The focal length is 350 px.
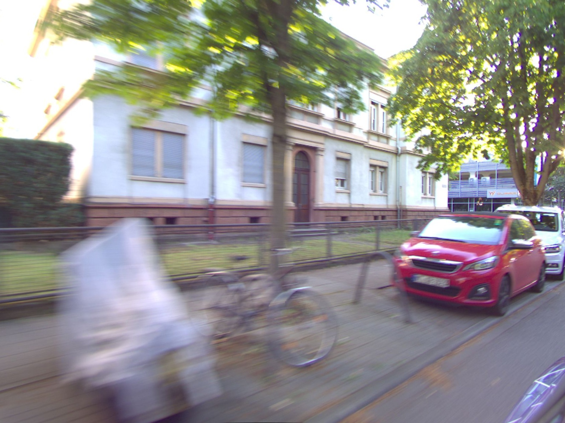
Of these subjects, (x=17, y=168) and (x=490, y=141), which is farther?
(x=490, y=141)

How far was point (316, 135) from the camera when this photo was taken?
16523 millimetres

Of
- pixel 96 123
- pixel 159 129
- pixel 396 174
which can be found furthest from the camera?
pixel 396 174

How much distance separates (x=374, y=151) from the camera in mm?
20554

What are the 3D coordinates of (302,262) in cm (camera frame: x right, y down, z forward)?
(44, 111, 792)

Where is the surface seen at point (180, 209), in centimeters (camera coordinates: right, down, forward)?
(-356, -7, 1214)

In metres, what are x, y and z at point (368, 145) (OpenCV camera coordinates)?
(4.83, -3.60, 20.06)

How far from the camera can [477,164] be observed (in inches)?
1865

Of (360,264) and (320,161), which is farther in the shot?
(320,161)

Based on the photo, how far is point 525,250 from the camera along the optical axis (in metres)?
5.86

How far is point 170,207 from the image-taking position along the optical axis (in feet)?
39.0

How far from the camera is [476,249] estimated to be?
5.24m

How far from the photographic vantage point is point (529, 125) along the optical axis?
13.1 meters

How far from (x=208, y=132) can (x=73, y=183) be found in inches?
198

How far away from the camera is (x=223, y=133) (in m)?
13.1

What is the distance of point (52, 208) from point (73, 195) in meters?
2.55

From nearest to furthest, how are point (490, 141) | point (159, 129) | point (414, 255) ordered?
1. point (414, 255)
2. point (159, 129)
3. point (490, 141)

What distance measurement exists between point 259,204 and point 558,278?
30.9 ft

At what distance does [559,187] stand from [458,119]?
3443cm

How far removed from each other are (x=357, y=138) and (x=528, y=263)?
44.3 ft

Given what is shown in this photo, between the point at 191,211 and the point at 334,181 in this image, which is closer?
the point at 191,211

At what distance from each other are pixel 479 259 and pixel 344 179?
14.0 metres

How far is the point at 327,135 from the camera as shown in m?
17.2
